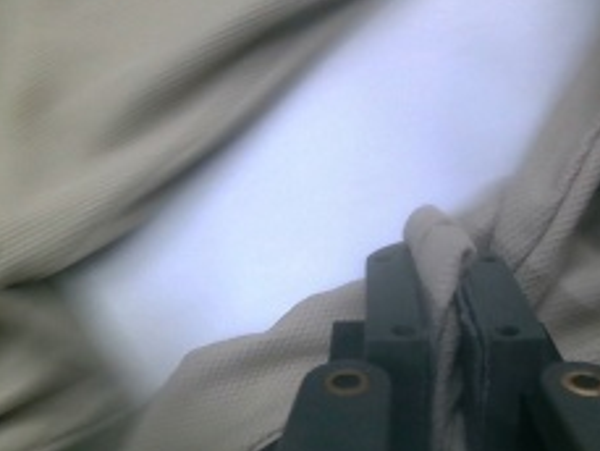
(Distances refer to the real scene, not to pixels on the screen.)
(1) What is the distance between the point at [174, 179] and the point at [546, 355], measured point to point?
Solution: 10.6cm
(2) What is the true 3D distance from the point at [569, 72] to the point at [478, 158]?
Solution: 3.0cm
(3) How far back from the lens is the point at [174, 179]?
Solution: 15.0cm
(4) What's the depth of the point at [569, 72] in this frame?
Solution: 13.0cm
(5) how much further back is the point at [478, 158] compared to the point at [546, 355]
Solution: 6.3cm
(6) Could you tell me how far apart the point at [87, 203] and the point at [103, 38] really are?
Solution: 6.0cm
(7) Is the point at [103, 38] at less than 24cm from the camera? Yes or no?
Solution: yes
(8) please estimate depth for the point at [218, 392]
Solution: 9.4cm
